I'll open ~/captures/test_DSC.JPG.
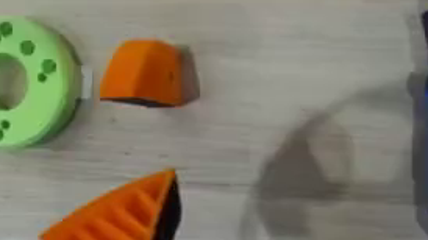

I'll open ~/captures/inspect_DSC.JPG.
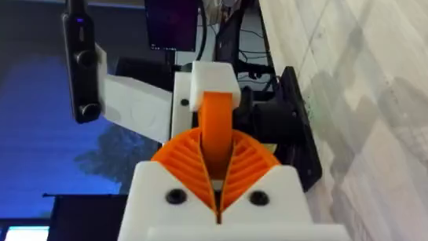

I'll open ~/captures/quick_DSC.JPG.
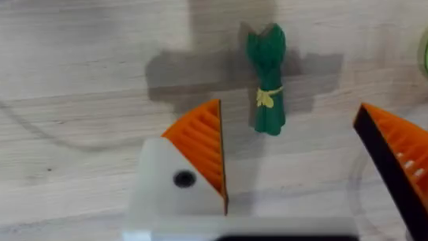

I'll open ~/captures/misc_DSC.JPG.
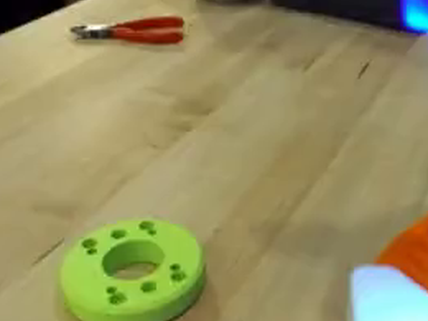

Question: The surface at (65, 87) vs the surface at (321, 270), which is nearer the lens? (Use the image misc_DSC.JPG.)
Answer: the surface at (321, 270)

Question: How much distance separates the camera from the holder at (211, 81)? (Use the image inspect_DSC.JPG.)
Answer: 20.9 cm

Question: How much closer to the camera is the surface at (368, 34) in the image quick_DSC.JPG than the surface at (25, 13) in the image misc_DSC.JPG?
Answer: 233.9 cm

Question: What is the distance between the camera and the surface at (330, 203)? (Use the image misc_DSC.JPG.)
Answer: 46.8 cm

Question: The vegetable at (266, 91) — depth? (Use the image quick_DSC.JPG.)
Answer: 25.8 cm

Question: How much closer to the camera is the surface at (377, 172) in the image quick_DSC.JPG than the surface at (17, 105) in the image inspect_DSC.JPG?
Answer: 212.0 cm

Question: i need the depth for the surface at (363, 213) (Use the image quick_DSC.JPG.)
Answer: 35.2 cm

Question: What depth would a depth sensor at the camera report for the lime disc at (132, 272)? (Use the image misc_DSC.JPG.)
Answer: 40.8 cm

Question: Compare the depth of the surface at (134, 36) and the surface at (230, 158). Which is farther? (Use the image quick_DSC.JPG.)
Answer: the surface at (230, 158)

